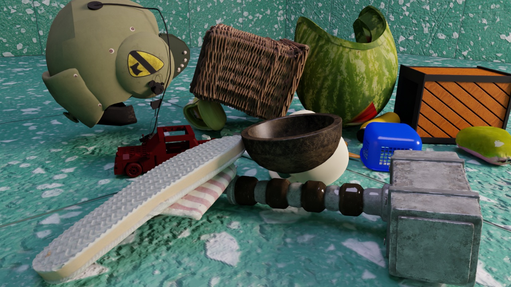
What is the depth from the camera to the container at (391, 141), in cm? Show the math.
Opposite edges: (360, 149), (421, 149)
Physical span across the line of sight ~ 10.6 cm
Span in the image = 421 - 360 = 61 px
Focal length ~ 370 px
Distance from the camera = focal length * physical span / span in the image = 370 * 10.6 / 61 = 64.3 cm
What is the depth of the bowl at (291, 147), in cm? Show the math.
Opposite edges: (244, 147), (342, 127)
Physical span across the line of sight ~ 12.2 cm
Span in the image = sqrt((342 - 244)**2 + (147 - 127)**2) = 100 px
Distance from the camera = focal length * physical span / span in the image = 370 * 12.2 / 100 = 45.1 cm
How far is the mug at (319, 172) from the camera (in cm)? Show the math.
Opposite edges: (268, 171), (344, 171)
Physical span across the line of sight ~ 11.3 cm
Span in the image = 344 - 268 = 76 px
Distance from the camera = focal length * physical span / span in the image = 370 * 11.3 / 76 = 55.0 cm
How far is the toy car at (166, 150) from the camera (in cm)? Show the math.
Opposite edges: (113, 169), (192, 129)
Physical span across the line of sight ~ 14.4 cm
Span in the image = sqrt((192 - 113)**2 + (169 - 129)**2) = 89 px
Distance from the camera = focal length * physical span / span in the image = 370 * 14.4 / 89 = 59.9 cm
